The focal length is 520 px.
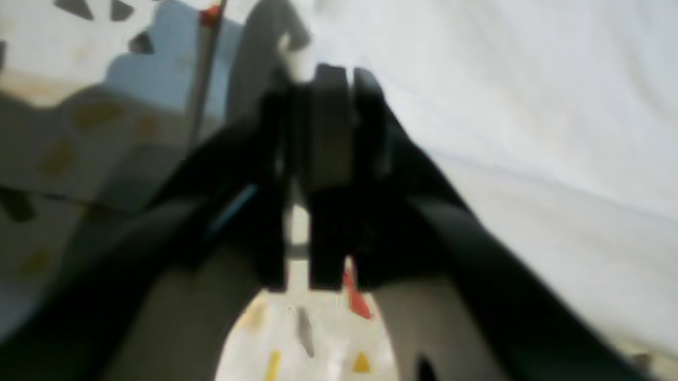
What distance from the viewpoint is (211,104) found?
15.8 centimetres

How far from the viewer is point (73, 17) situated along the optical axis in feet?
0.462

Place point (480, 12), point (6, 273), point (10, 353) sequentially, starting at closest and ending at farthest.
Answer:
1. point (10, 353)
2. point (6, 273)
3. point (480, 12)

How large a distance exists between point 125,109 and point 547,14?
0.178 meters

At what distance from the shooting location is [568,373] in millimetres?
56

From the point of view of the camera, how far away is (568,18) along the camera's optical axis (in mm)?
230

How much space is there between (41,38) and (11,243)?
0.056 m

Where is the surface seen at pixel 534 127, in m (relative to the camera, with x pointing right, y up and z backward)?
(0.081, 0.027, -0.220)

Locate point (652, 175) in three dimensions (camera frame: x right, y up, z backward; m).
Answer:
(0.146, 0.008, -0.249)

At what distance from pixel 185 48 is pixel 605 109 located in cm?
18.6

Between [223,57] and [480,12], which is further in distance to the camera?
[480,12]

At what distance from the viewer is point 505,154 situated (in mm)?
212

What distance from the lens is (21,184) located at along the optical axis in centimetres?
13.5

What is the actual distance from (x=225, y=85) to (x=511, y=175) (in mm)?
121

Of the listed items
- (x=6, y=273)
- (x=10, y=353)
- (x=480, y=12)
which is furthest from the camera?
(x=480, y=12)

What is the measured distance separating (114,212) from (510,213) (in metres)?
0.147

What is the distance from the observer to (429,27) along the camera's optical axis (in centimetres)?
19.8

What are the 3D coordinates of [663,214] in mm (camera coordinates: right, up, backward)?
(149, -10, -249)

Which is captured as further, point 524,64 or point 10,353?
point 524,64

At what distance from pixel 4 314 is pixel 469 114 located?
16.6 cm

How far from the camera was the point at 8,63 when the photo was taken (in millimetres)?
133

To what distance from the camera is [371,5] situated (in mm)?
187
